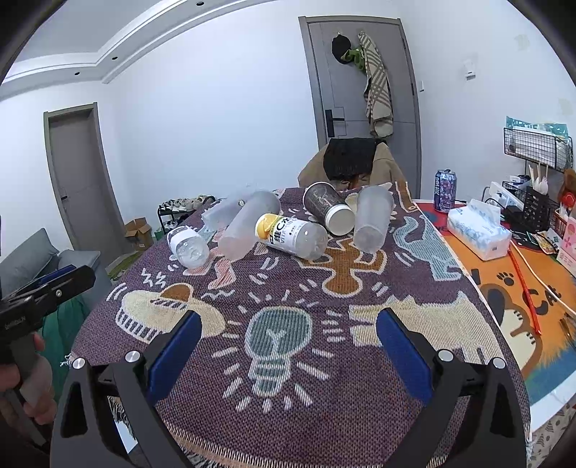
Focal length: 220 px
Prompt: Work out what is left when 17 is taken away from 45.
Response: Taking 17 away from 45 leaves 28.

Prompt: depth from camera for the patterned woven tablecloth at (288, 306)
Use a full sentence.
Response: Relative to the camera, the patterned woven tablecloth at (288, 306) sits at a depth of 286 millimetres.

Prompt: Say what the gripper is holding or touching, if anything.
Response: The gripper's open jaws aren't holding anything.

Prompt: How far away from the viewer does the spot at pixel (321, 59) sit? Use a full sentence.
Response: The camera is separated from the spot at pixel (321, 59) by 1301 millimetres.

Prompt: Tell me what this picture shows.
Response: It shows a gripper with open jaws in front of a table with a patterned cloth, where several bottles and containers lie near the far end.

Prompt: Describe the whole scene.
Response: A table covered with a dark cloth patterned with light bulbs stands in a white-walled room, with clear and dark bottles or containers lying towards its far end. Behind it are a chair with clothing over its back and a grey door with more items hanging on it. To the right is a colourful surface with a can, a pack of wipes or tissues and other clutter, while a gripper's black and blue jaws reach in from the bottom.

